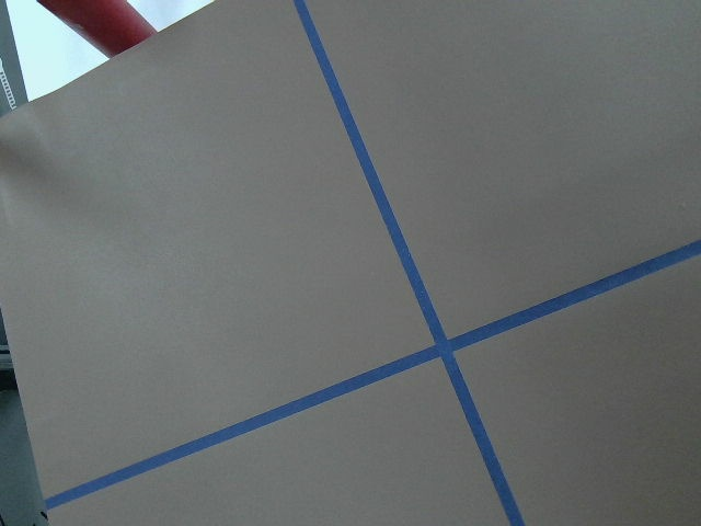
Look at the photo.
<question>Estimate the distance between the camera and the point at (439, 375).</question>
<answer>406 millimeters.</answer>
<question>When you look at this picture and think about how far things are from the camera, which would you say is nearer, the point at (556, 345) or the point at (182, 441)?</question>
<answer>The point at (556, 345).</answer>
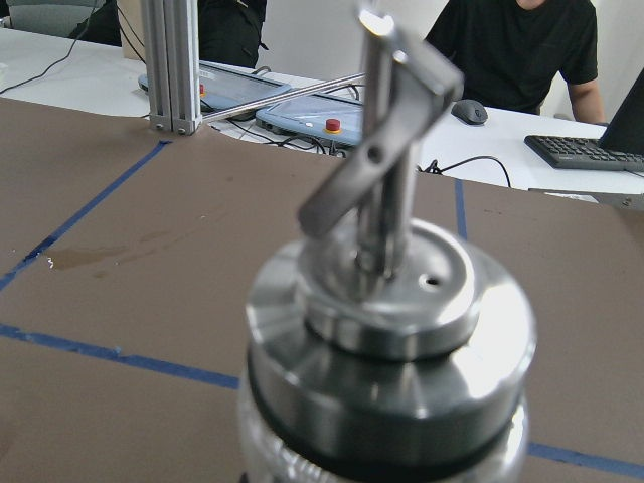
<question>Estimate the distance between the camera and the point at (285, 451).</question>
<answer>138 millimeters.</answer>
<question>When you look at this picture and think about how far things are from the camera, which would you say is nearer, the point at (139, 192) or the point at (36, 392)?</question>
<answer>The point at (36, 392).</answer>
